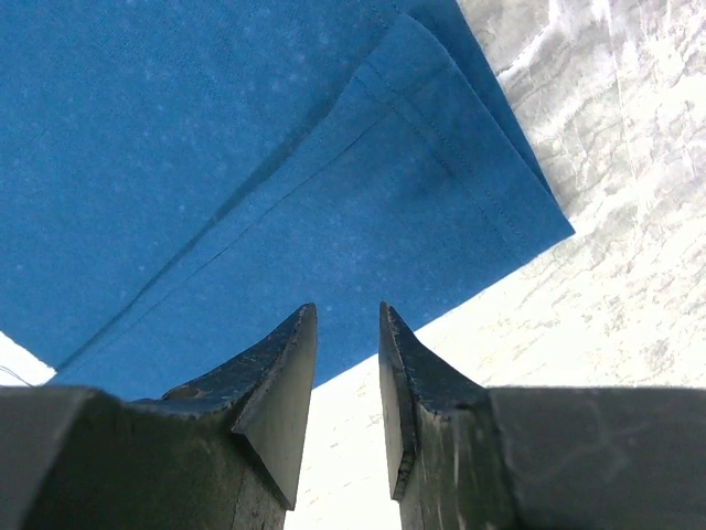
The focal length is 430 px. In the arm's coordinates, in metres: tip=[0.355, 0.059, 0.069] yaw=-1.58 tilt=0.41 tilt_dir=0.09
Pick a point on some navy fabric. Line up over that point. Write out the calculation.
Navy fabric: pixel (222, 165)
Going straight down, the gripper lands at: (356, 247)
Error right in the image: about -0.057 m
Error up in the image: about 0.037 m
Image right, in the arm's axes = (cos(yaw), sin(yaw)) = (cos(-1.58), sin(-1.58)) = (-0.009, -1.000)
Image up, in the arm's axes = (-sin(yaw), cos(yaw)) = (1.000, -0.009)
Move = error right * image right + error up * image up = -0.057 * (-0.009, -1.000) + 0.037 * (1.000, -0.009) = (0.038, 0.057) m
New position = tip + move = (0.355, 0.059) + (0.038, 0.057) = (0.393, 0.116) m
Distance to move = sqrt(0.038^2 + 0.057^2) = 0.069 m
Lined up before the move (within 0.02 m)? 0.069 >= 0.02, so no
